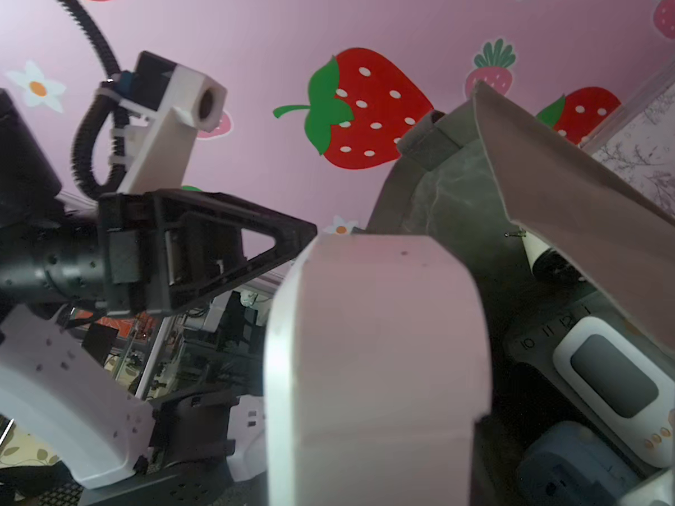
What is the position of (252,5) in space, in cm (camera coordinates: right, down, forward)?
(-9.7, -26.9, 43.5)

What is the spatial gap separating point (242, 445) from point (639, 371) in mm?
337

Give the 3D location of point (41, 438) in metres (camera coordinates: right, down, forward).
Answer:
(-0.226, 0.132, 0.318)

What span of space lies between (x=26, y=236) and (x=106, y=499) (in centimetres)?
23.5

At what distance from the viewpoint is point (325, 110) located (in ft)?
1.720

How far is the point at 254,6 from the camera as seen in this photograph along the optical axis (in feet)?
1.432

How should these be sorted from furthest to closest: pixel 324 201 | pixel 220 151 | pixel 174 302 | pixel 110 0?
pixel 324 201 > pixel 220 151 > pixel 110 0 > pixel 174 302

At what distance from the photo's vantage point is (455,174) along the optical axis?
28.2cm

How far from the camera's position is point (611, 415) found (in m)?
0.280

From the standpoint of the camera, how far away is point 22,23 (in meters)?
0.459

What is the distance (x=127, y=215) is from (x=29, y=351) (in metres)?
0.149

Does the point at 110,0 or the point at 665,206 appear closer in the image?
the point at 665,206

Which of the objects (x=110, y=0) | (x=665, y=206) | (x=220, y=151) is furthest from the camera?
(x=220, y=151)

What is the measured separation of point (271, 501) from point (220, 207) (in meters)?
0.164

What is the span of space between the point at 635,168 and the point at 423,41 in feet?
0.984

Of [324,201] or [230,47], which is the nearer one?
[230,47]

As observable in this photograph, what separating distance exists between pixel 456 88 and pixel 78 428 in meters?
0.529

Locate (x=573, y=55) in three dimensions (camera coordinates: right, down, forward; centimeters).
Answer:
(31.5, -24.6, 46.5)

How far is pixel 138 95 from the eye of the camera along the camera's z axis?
0.234 meters

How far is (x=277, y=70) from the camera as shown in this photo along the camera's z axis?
0.486 metres

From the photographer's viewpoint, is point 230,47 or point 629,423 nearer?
point 629,423

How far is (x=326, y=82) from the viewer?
0.496 m

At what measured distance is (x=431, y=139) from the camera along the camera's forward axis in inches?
10.42
